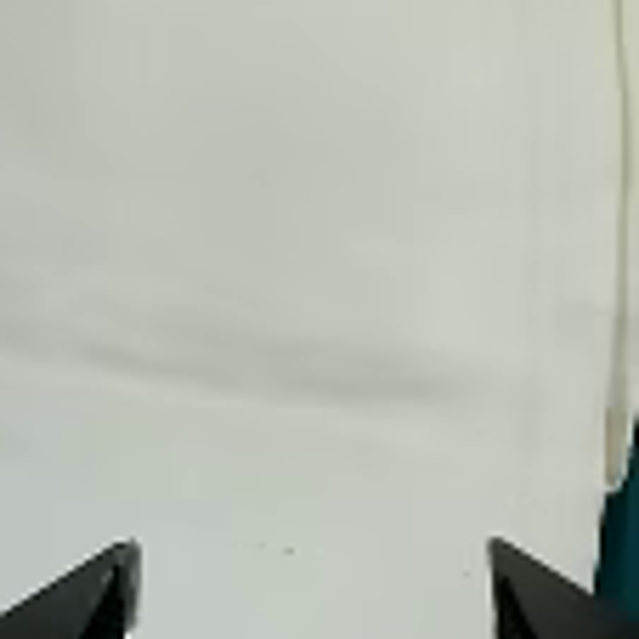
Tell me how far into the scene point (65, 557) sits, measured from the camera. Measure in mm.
373 millimeters
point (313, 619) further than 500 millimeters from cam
no
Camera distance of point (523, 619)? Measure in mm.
154 millimeters
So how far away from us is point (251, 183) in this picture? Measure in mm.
331 millimeters
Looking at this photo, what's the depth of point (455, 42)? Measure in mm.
308 millimeters
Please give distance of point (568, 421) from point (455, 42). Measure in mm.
94 millimeters
